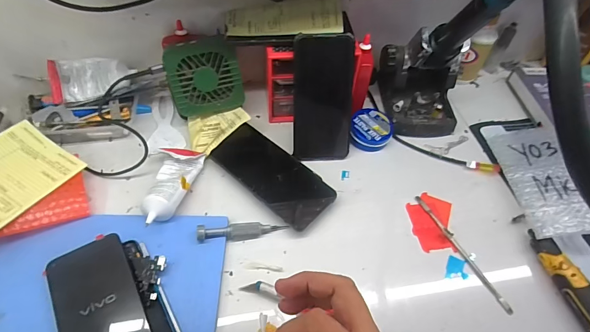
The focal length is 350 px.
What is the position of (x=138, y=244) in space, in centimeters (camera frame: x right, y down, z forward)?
(-17.6, 8.7, 39.5)

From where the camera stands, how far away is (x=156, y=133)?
511mm

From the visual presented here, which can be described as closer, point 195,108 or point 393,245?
point 393,245

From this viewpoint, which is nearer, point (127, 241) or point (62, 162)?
point (127, 241)

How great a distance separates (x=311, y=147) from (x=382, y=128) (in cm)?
11.1

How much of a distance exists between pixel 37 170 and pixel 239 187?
0.241 metres

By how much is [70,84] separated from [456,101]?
606 millimetres

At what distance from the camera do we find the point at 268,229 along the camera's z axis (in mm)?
421

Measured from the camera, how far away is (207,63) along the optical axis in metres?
0.476

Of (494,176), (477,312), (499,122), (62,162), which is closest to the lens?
(477,312)

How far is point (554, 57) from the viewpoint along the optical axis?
23.6 centimetres

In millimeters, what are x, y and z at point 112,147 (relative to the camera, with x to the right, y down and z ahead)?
(-257, -26, 495)

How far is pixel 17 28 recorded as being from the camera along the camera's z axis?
1.580ft

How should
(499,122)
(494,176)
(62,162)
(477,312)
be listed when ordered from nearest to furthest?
(477,312) < (62,162) < (494,176) < (499,122)

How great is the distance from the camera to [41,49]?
500 millimetres

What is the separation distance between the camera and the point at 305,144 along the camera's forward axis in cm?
48.3

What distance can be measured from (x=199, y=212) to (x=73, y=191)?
14.9cm

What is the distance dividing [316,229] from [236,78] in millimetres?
237

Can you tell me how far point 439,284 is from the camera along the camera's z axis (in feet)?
1.301

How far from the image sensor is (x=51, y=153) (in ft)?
1.454

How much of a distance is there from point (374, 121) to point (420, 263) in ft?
0.682

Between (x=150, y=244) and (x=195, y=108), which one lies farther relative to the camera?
(x=195, y=108)

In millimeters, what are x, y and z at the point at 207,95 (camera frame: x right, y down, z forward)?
(-124, -100, 499)
